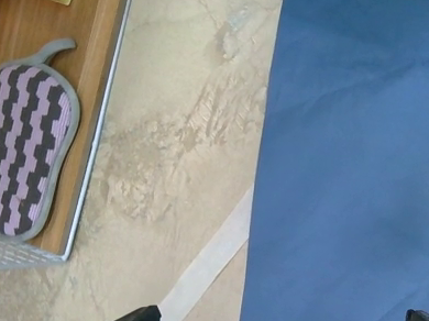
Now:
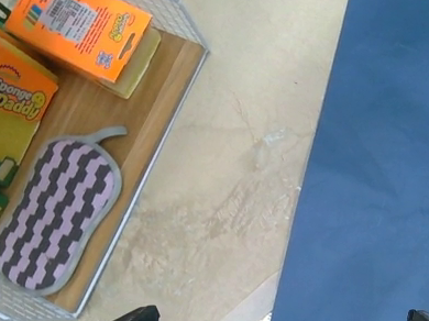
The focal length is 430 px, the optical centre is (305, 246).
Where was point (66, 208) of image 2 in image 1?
[26, 142]
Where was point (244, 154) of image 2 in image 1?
[208, 45]
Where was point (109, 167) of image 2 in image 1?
[61, 88]
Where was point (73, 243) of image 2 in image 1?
[41, 179]
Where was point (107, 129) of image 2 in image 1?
[51, 44]
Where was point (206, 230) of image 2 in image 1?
[180, 143]
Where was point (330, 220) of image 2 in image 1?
[317, 105]
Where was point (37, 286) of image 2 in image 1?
[16, 231]
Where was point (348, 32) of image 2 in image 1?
out of view
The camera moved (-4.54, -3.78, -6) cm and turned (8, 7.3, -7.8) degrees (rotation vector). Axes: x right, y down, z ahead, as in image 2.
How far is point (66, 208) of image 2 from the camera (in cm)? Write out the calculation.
Match in image 1: (26, 142)
Lens distortion: small
With the camera's turn undone = (26, 142) rotated by (-8, -7.3, 7.8) degrees = (-34, 154)
Shift in x = -34 − 66 = -100 px
Pixels from centre = -34 − 305 = -339 px
Depth = (focal length × move right − pixels from centre × move ahead) ÷ shift = (430 × (-4.54) − (-339) × (-6)) ÷ (-100) = (-1952.2 − 2034) ÷ (-100) = -3986.2 ÷ (-100) = 39.9 cm
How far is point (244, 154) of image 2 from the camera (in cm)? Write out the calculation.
Match in image 1: (208, 45)
Lens distortion: small
With the camera's turn undone = (208, 45) rotated by (-8, -7.3, 7.8) degrees = (180, 94)
Shift in x = 180 − 244 = -64 px
Pixels from centre = 180 − 305 = -125 px
Depth = (focal length × move right − pixels from centre × move ahead) ÷ shift = (430 × (-4.54) − (-125) × (-6)) ÷ (-64) = (-1952.2 − 750) ÷ (-64) = -2702.2 ÷ (-64) = 42.2 cm
